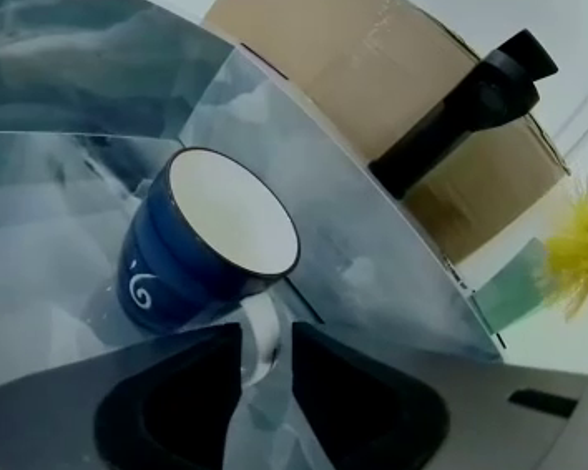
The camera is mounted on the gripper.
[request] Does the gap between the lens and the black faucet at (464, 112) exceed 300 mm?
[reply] no
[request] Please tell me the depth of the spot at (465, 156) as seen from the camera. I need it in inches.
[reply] 11.1
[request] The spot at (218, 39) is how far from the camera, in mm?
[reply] 190
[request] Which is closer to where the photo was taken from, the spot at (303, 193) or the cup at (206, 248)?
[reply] cup at (206, 248)
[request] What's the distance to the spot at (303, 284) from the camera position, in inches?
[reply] 10.2
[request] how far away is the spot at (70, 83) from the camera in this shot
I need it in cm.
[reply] 12.4
